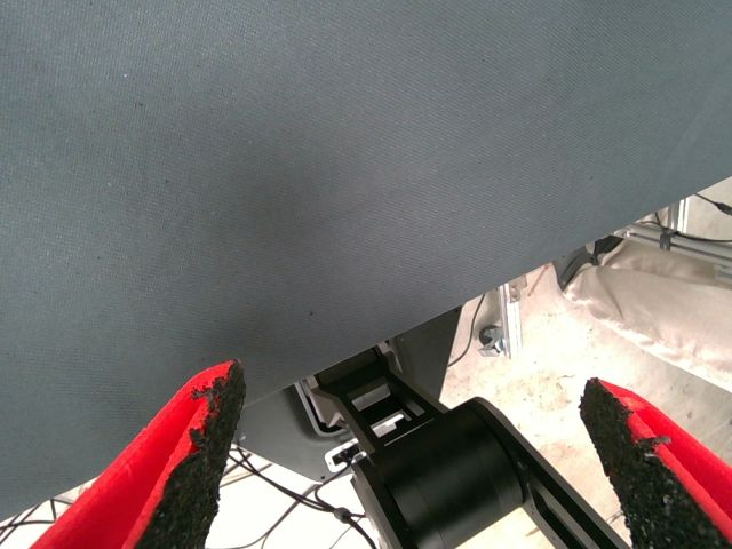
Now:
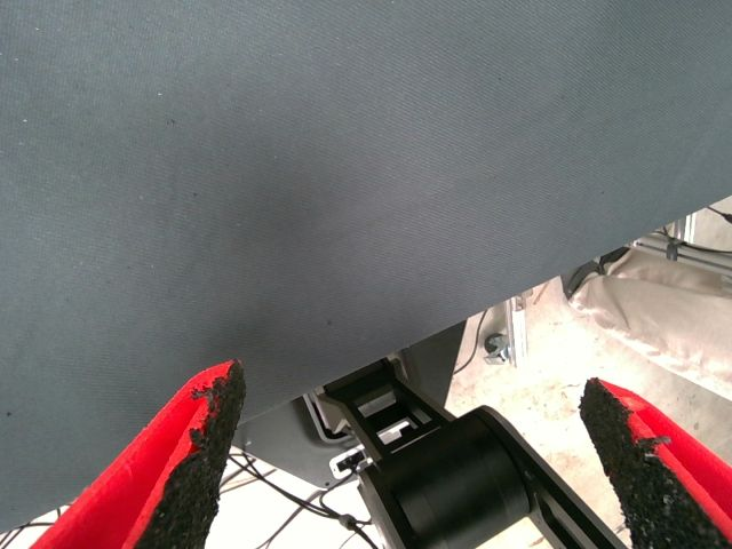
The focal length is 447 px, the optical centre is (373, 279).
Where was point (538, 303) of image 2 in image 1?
[532, 295]
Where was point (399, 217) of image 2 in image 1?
[381, 204]
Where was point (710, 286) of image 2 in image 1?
[703, 275]
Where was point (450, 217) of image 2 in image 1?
[434, 204]
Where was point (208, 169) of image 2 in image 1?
[180, 155]
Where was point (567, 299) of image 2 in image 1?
[562, 290]
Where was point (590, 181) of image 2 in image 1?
[578, 166]
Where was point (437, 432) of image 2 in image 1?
[430, 425]
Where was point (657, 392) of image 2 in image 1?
[651, 382]
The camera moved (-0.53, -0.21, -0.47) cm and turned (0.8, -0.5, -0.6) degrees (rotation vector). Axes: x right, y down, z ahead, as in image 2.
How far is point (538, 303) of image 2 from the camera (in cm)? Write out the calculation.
Match in image 1: (532, 295)
Lens distortion: small
Corrected for the turn = (532, 295) rotated by (-0.8, 0.5, 0.6) degrees = (536, 303)
Disparity in x = 536 - 538 = -2 px, too small to triangulate
Depth ≈ 138.9 cm
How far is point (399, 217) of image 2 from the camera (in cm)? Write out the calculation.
Match in image 1: (381, 204)
Lens distortion: small
Corrected for the turn = (381, 204) rotated by (-0.8, 0.5, 0.6) degrees = (386, 210)
Disparity in x = 386 - 399 = -13 px
Pixels from centre = 386 - 373 = 13 px
Depth = (focal length × move right - pixels from centre × move ahead) / disparity = (447 × (-0.53) - 13 × (-0.47)) / (-13) = (-236.91 - (-6.11)) / (-13) = -230.8 / (-13) = 17.8 cm
